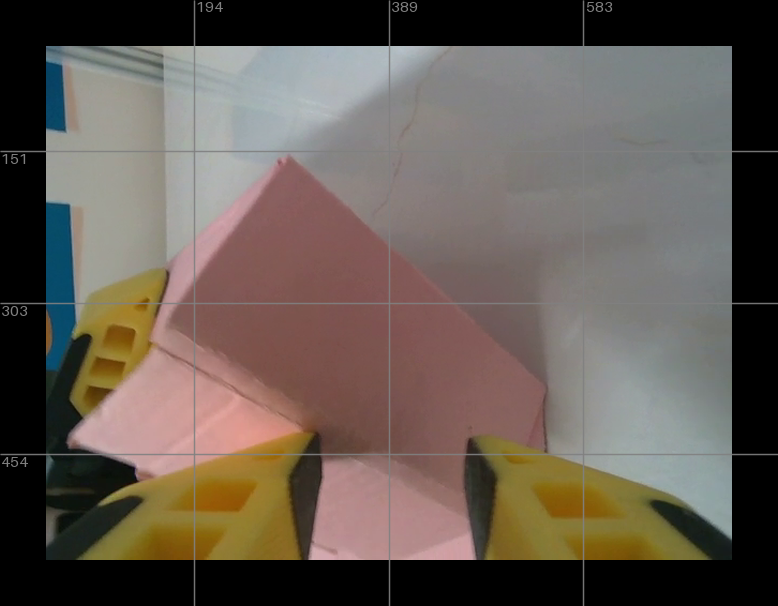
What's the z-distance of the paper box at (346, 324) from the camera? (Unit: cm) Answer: ~8.9 cm.
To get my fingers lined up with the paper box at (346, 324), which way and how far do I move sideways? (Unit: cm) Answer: Left 1.0 cm.
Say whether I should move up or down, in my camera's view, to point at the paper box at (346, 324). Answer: Up.
